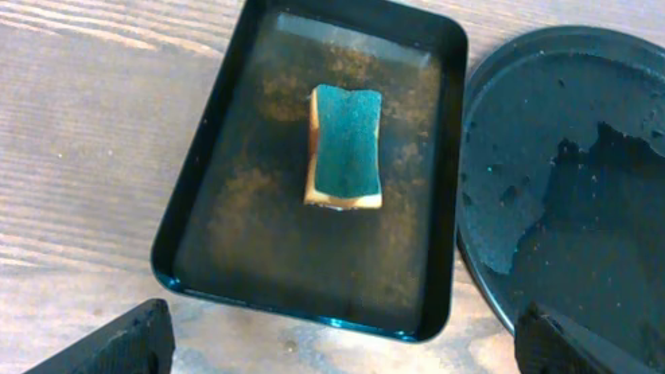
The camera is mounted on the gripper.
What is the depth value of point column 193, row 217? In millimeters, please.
307 mm
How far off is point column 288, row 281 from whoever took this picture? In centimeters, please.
30.2 cm
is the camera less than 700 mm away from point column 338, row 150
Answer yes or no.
yes
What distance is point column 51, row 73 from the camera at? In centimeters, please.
33.4 cm
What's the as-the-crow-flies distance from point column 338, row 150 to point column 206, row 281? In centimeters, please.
12.6 cm
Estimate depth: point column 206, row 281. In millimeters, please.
293 mm
